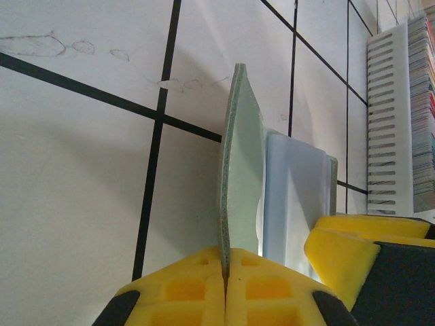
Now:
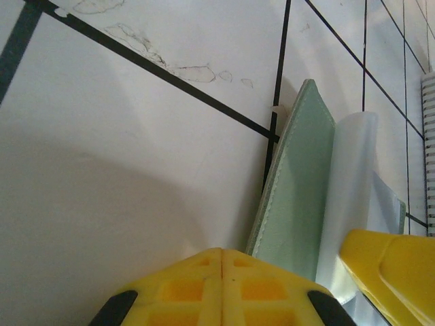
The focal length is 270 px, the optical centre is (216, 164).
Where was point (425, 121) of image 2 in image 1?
[369, 87]
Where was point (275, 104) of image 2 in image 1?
[165, 79]
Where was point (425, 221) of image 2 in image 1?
[365, 188]
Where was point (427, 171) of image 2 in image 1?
[369, 138]
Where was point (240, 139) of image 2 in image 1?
[110, 124]
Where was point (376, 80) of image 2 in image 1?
[309, 44]
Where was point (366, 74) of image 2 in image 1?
[297, 38]
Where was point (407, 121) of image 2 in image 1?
[348, 88]
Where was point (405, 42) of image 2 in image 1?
[349, 2]
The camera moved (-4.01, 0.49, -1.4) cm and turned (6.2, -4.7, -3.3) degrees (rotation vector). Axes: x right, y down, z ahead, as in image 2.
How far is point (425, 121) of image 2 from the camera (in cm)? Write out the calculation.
In image 1: (369, 87)
Lens distortion: small
Corrected for the turn = (369, 87) rotated by (-6.2, 4.7, 3.3) degrees = (399, 124)
Disparity in x = 399 - 425 = -26 px
Pixels from centre = 399 - 216 = 183 px
Depth = (focal length × move right - pixels from centre × move ahead) / disparity = (270 × (-4.01) - 183 × (-1.4)) / (-26) = (-1082.7 - (-256.2)) / (-26) = -826.5 / (-26) = 31.8 cm
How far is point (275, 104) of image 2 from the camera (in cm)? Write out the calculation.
In image 1: (165, 79)
Lens distortion: small
Corrected for the turn = (165, 79) rotated by (-6.2, 4.7, 3.3) degrees = (193, 109)
Disparity in x = 193 - 275 = -82 px
Pixels from centre = 193 - 216 = -23 px
Depth = (focal length × move right - pixels from centre × move ahead) / disparity = (270 × (-4.01) - (-23) × (-1.4)) / (-82) = (-1082.7 - 32.2) / (-82) = -1114.9 / (-82) = 13.6 cm
